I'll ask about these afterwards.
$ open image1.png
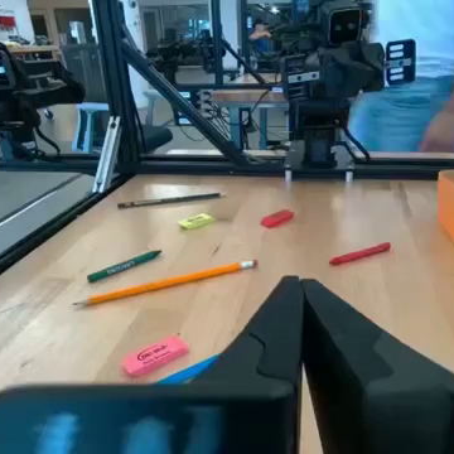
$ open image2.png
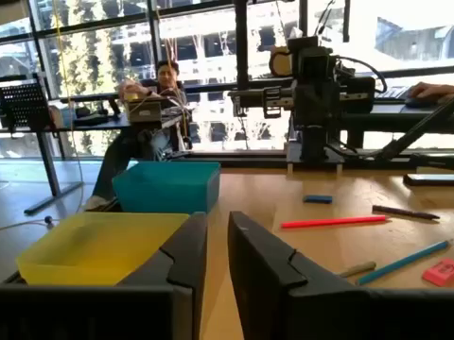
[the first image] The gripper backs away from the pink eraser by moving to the right.
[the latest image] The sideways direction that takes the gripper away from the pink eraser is left.
